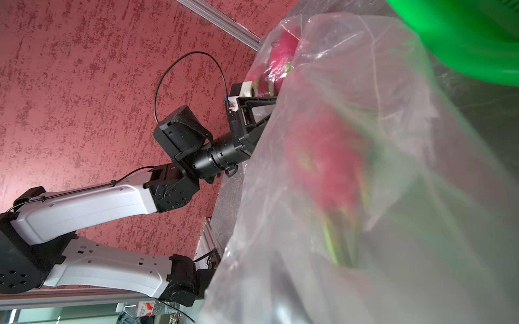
How far ahead of the fingertips is the green basket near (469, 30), measured along the gripper's pointing direction?
61mm
If the end effector should aim straight at the green basket, what in-plane move is needed?
121mm right; 102mm up
